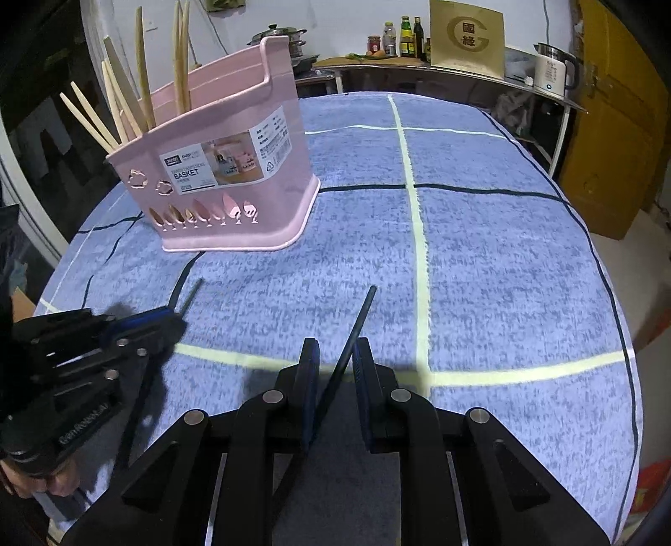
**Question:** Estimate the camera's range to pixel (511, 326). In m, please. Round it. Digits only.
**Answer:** 0.12

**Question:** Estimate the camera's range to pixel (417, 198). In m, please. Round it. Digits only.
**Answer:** 0.19

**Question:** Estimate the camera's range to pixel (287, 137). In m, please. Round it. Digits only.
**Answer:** 0.16

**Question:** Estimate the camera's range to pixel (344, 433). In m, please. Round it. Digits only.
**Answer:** 0.10

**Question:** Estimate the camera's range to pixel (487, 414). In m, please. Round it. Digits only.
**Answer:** 0.06

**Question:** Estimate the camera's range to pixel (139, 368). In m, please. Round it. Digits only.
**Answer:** 0.11

